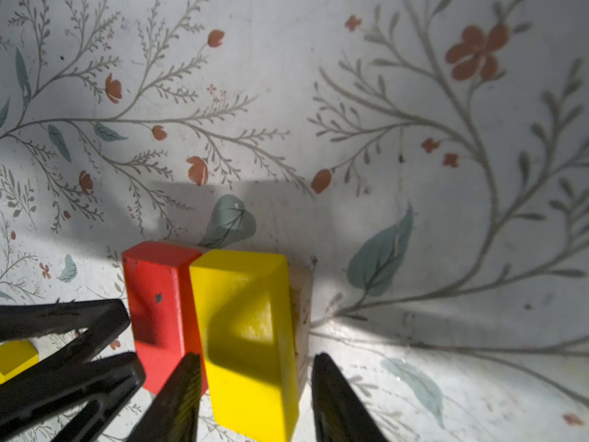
When you look at this picture and think about how far things are from the camera, which would you say is nearer, the spot at pixel <180, 427> or the spot at pixel <505, 430>?
the spot at pixel <180, 427>
does the spot at pixel <427, 244> sit further than 16cm away from the lens
no
Is the spot at pixel <108, 23> farther from the camera than the spot at pixel <198, 394>?
yes
What distance is the spot at pixel <365, 288> from the camera at?
10.5cm
Tell me the distance between the spot at pixel <108, 23> and the spot at pixel <365, 288>.
14.6cm
